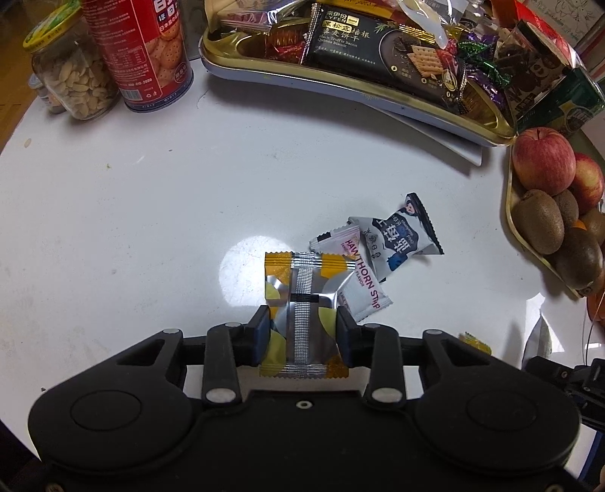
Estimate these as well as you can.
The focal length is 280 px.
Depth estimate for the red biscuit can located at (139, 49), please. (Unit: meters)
0.145 meters
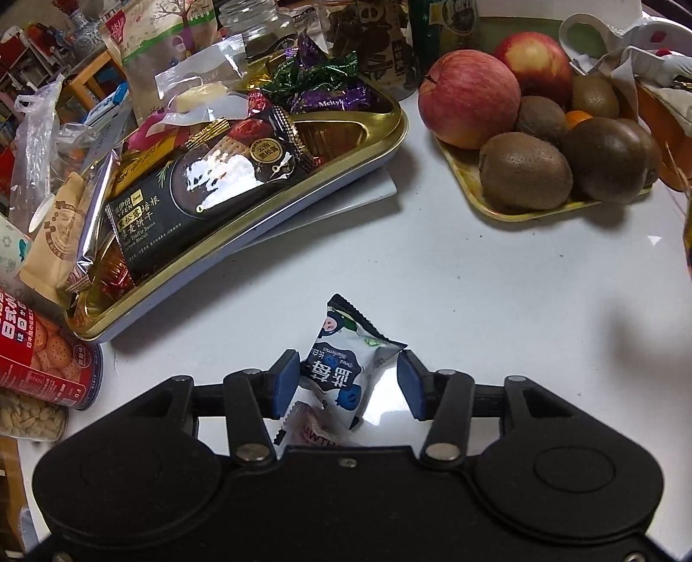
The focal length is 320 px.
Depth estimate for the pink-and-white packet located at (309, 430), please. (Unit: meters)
0.153 meters
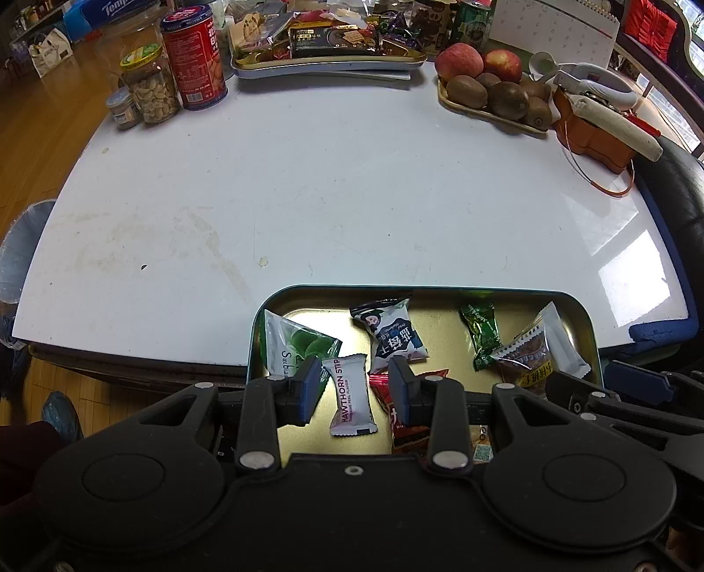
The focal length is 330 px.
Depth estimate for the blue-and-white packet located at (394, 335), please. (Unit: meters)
0.251 meters
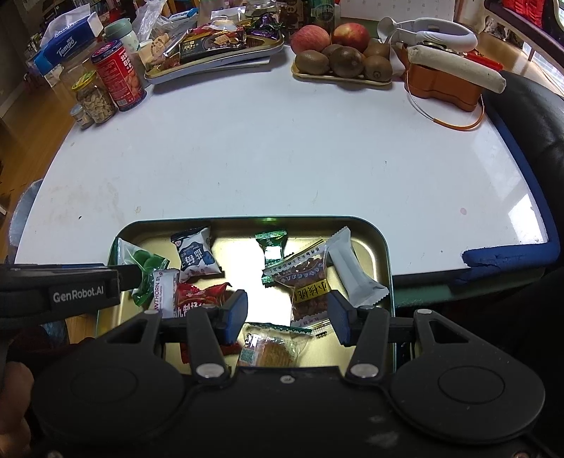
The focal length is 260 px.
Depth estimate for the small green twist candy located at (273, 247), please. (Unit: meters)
0.276 meters
